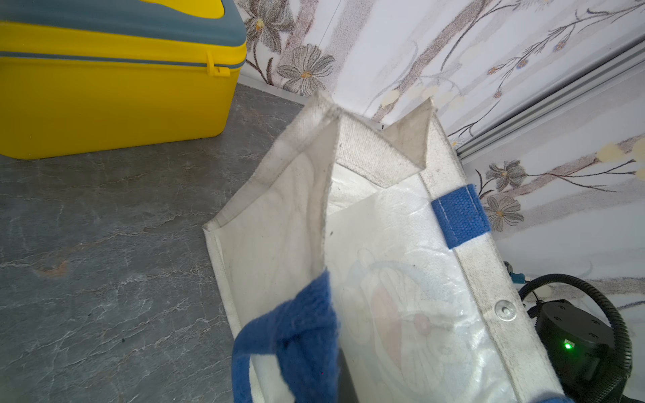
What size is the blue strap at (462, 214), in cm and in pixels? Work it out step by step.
Physical span ≈ 3.2 cm
Opposite edges: (439, 225), (481, 206)
Apparent span = √((481 - 439)² + (225 - 206)²) = 46 px
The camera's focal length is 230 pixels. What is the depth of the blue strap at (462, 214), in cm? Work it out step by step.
Depth = focal length × physical span / apparent span = 230 × 3.2 / 46 = 16.0 cm
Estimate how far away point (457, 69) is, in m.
0.469
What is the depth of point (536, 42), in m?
0.437
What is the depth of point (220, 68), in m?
0.197
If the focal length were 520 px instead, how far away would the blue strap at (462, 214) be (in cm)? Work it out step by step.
Depth = focal length × physical span / apparent span = 520 × 3.2 / 46 = 36.2 cm
